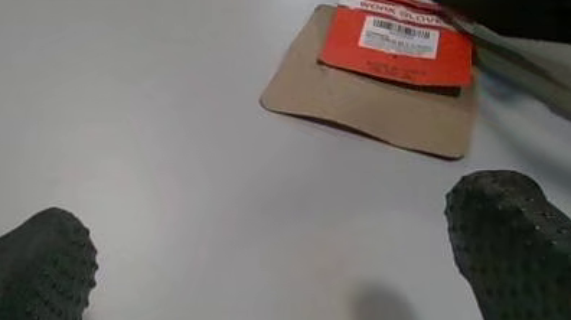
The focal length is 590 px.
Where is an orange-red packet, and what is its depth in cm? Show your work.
Location: (392, 36)
Edge pixels: (332, 20), (470, 59)
Span in pixels = sqrt((470 - 332)**2 + (59 - 20)**2) = 143 px
Real span ~ 5.4 cm
Distance = focal length * real span / span in pixels = 590 * 5.4 / 143 = 22.3 cm
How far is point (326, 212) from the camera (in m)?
0.164
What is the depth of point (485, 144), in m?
0.193
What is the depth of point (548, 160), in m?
0.191
